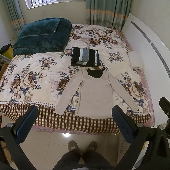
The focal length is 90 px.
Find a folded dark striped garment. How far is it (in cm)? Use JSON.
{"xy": [85, 56], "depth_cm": 87.8}
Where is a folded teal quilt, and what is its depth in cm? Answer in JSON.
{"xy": [43, 36], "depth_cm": 104.0}
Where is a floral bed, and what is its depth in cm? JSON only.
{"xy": [33, 81], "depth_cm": 83.5}
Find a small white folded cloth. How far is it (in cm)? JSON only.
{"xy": [136, 60], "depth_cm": 89.0}
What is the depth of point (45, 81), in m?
0.83
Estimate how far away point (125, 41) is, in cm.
119.9
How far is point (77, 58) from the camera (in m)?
0.87
